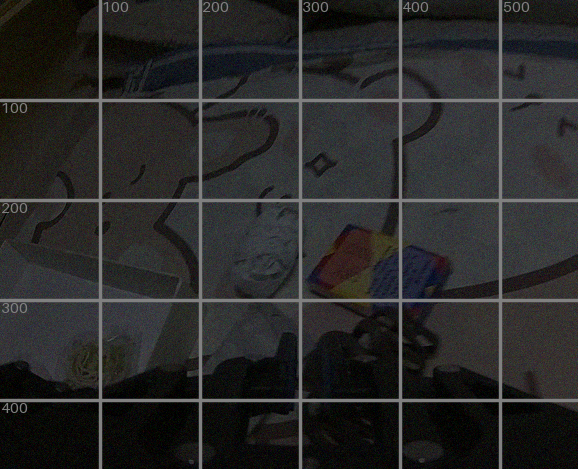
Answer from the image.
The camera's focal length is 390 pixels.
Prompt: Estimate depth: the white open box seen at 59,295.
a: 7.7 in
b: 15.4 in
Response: b

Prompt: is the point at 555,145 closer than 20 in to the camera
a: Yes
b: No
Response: a

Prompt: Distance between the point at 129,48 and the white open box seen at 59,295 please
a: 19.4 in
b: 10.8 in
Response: a

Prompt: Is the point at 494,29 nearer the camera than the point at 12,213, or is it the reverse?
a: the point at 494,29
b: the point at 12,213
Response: a

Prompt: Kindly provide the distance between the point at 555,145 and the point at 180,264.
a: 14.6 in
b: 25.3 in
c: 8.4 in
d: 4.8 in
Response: a

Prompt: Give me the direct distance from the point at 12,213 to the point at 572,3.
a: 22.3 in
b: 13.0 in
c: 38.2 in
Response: c

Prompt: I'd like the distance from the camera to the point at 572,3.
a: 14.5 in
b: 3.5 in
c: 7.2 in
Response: a

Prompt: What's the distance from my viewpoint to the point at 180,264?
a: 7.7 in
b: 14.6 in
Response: b

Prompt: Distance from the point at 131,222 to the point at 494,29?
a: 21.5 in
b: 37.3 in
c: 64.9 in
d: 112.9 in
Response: a

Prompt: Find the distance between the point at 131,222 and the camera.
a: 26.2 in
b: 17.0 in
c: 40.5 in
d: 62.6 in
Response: b

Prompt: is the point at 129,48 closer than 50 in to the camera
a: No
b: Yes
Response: b

